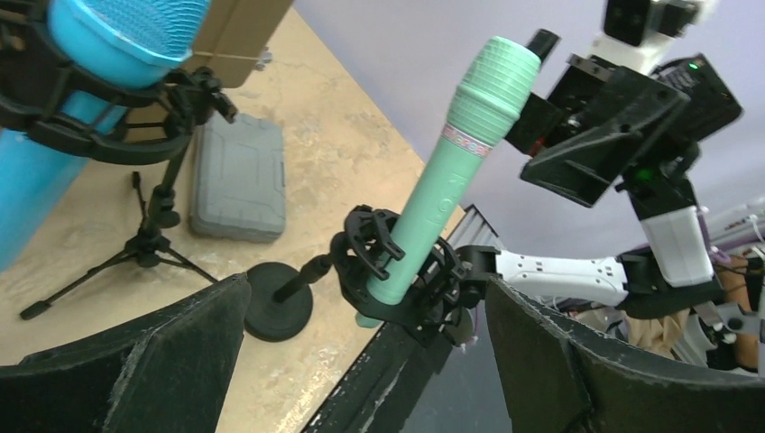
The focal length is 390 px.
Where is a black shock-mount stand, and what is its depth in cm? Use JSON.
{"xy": [41, 76], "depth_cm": 15.1}
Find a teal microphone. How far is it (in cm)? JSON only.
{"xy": [493, 92], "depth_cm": 23.6}
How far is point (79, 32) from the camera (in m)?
0.15
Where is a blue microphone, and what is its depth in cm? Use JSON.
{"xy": [125, 38], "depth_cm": 14.9}
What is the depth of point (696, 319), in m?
1.21
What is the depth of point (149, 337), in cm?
8.4
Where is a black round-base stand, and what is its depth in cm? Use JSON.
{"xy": [277, 317], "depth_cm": 50.9}
